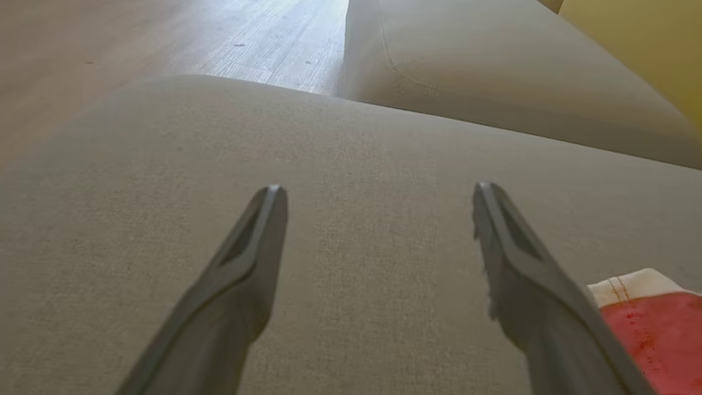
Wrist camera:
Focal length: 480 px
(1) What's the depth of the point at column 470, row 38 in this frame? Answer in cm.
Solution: approximately 79.0 centimeters
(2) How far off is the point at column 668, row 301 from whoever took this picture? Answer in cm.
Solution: approximately 24.7 centimeters
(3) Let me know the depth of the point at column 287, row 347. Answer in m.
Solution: approximately 0.242 meters
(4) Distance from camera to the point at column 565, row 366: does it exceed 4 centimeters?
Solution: yes
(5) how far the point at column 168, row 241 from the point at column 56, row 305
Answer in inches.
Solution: approximately 2.4 inches
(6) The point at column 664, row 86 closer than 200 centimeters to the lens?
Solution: yes
